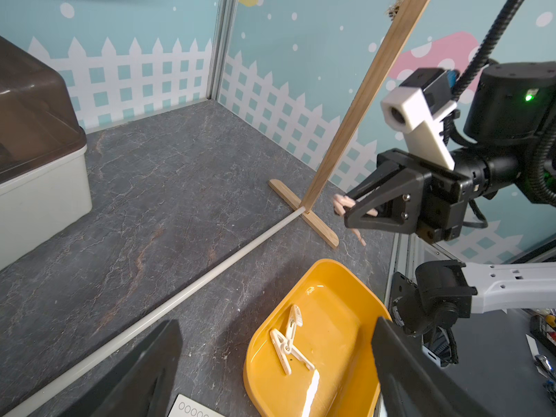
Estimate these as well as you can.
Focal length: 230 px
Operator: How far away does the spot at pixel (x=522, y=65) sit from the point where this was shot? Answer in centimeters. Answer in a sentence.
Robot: The estimated depth of the spot at pixel (x=522, y=65) from the camera is 21.1 cm.
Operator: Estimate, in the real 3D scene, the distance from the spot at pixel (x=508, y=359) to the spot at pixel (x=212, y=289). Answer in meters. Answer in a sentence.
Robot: A straight line from the spot at pixel (x=508, y=359) to the spot at pixel (x=212, y=289) would be 0.641 m long.
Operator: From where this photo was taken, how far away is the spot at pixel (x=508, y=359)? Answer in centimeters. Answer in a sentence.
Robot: Relative to the camera, the spot at pixel (x=508, y=359) sits at a depth of 51.5 cm.
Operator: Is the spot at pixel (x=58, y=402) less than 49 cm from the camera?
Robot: Yes.
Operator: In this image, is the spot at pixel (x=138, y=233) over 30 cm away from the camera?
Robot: Yes.
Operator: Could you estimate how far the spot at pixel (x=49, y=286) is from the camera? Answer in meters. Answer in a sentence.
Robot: The spot at pixel (x=49, y=286) has a depth from the camera of 0.303 m.
